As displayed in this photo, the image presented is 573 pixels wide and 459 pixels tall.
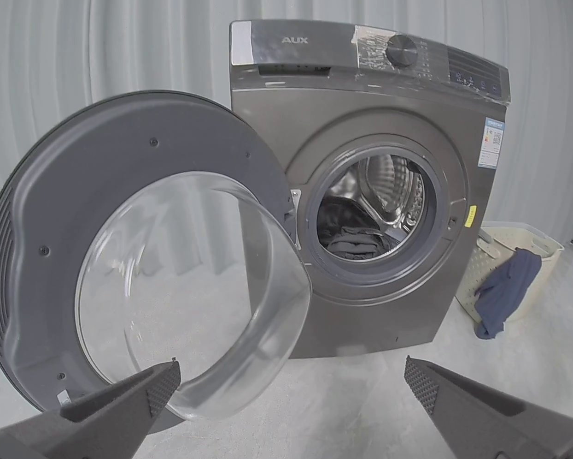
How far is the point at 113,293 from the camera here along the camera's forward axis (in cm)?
17.9

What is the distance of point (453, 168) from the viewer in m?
0.455

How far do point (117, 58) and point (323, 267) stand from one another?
1.080 metres

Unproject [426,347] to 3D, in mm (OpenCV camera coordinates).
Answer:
(486, 404, 698)

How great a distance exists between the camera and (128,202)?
0.620ft

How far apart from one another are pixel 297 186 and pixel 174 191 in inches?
11.06

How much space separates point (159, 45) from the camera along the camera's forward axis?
2.358 ft

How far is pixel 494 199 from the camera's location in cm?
109.7

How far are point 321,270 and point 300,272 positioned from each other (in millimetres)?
220

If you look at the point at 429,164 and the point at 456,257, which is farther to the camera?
the point at 456,257

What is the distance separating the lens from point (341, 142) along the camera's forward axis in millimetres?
433

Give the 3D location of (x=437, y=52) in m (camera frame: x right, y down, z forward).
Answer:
(0.284, -0.340, 0.349)

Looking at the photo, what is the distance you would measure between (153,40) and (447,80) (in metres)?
0.976

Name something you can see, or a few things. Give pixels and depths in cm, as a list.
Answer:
- open door (131, 259): 18.7 cm

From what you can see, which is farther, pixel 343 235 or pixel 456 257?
pixel 343 235

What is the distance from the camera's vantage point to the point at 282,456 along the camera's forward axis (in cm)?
42.3

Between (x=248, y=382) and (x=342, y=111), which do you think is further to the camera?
(x=342, y=111)

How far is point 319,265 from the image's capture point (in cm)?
53.9
